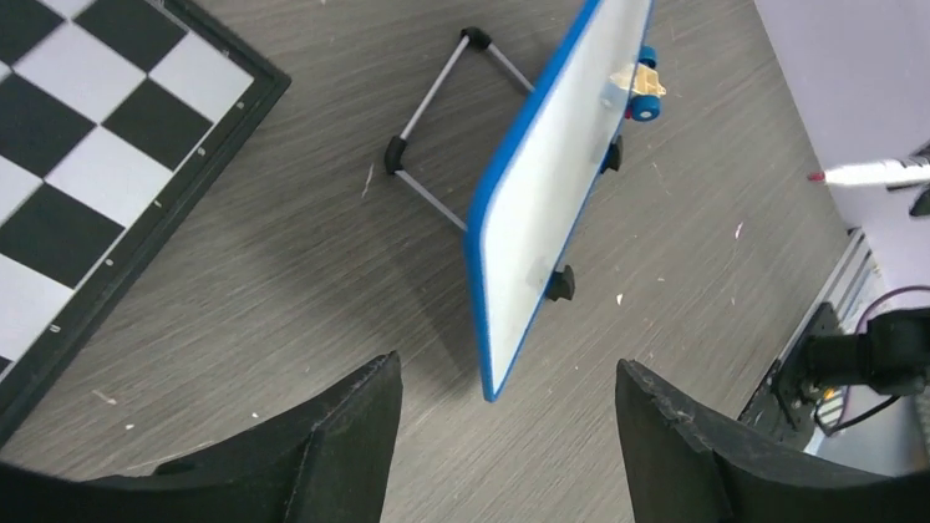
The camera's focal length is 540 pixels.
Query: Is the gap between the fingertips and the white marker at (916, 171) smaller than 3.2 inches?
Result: No.
